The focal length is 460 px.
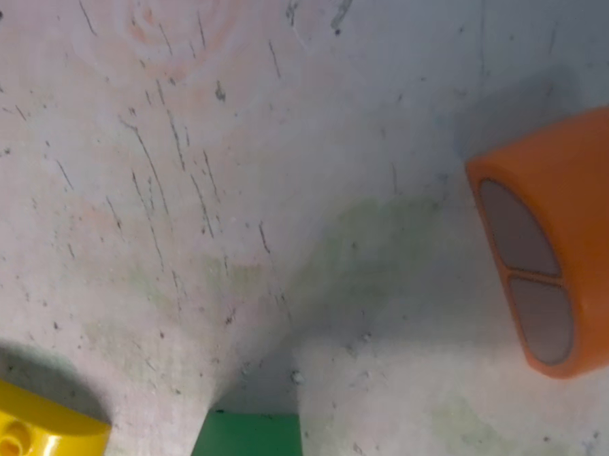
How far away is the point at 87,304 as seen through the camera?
0.479ft

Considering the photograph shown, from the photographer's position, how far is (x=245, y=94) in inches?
5.91

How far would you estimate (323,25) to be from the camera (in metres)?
0.152

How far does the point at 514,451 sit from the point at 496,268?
0.056 m

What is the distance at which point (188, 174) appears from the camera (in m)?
0.149

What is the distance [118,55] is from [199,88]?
0.028 meters

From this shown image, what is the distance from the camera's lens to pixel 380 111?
153mm

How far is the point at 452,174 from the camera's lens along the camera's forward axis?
15.4 centimetres

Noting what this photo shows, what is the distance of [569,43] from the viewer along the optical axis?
0.512 ft

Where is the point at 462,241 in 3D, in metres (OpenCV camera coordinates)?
(0.047, 0.005, 0.154)

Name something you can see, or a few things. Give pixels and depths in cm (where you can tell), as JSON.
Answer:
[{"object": "yellow dome", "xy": [13, 440], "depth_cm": 12.2}, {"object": "green brick", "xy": [247, 446]}, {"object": "table", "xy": [55, 101], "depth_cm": 14.6}]

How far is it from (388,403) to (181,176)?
0.317 feet

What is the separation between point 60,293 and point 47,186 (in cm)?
3.4

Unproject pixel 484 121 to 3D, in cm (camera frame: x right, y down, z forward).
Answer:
(5.1, -2.7, 15.5)

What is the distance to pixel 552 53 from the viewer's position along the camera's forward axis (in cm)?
15.6
